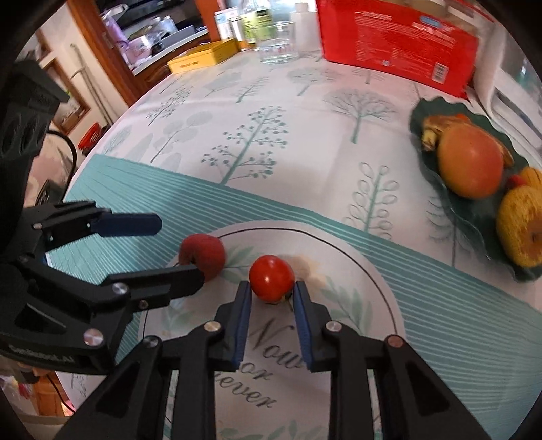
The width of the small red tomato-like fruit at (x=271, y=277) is 2.6 cm.
